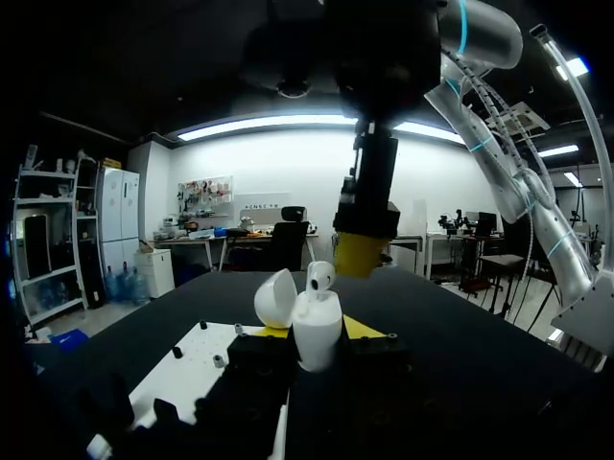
nearer to lens (point (429, 327) / point (426, 347)): point (426, 347)
lens-to-point (366, 257) distance (m): 0.1
point (406, 244) observed depth (m): 2.4
Euclidean point (419, 269)–point (366, 257) (m): 2.8
point (167, 181) z distance from camera (m): 2.9
estimated 3D distance, point (449, 127) to point (167, 181) (m): 5.2
3D dist point (429, 327) to point (406, 244) (m): 2.4
